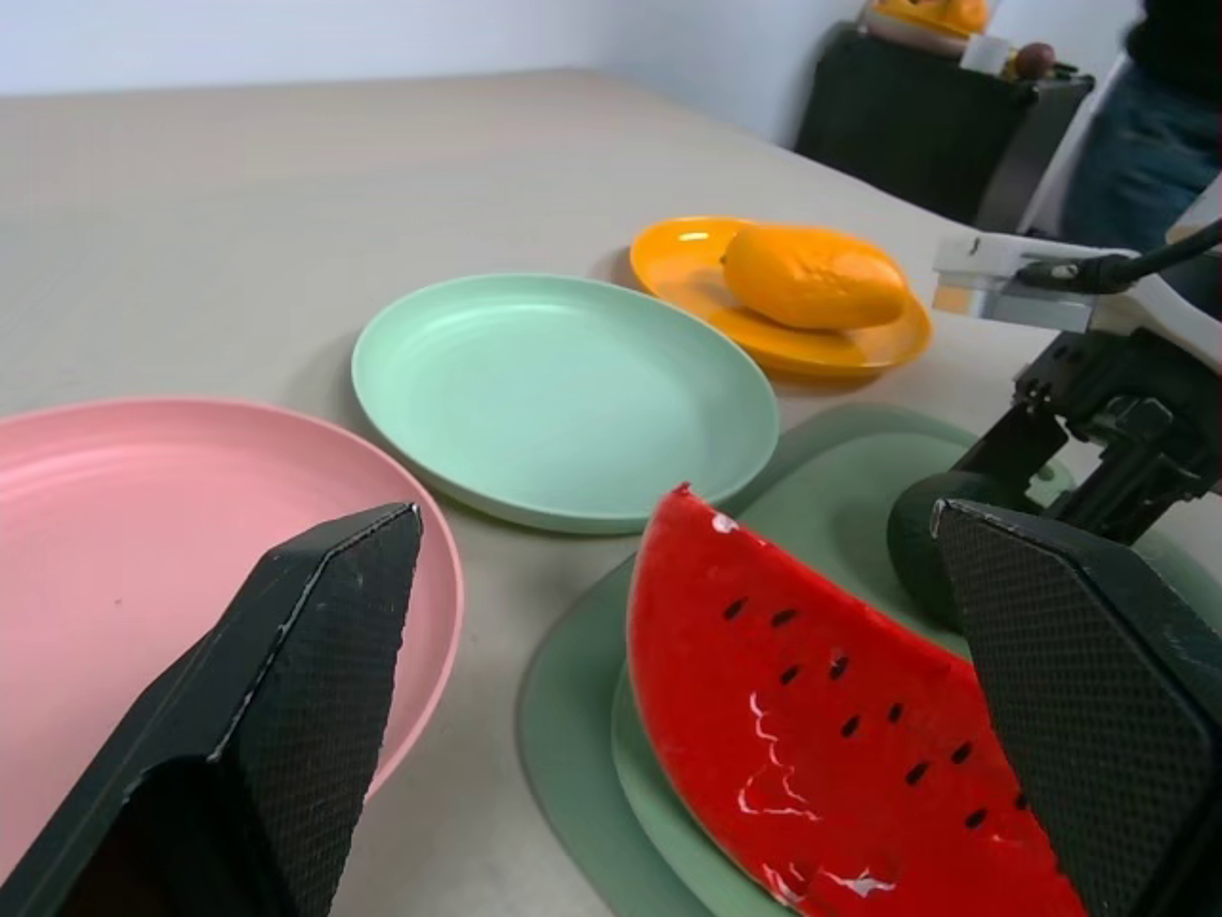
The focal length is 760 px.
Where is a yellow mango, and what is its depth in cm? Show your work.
Position in the image: (812, 277)
Edge pixels: (723, 272), (906, 284)
Apparent size = √((906 − 723)² + (284 − 272)²) = 183 px
True size ≈ 10.6 cm
Distance = focal length × true size ÷ apparent size = 760 × 10.6 ÷ 183 = 44.0 cm
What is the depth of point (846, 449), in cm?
35.9
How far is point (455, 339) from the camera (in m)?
0.37
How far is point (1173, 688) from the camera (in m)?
0.06
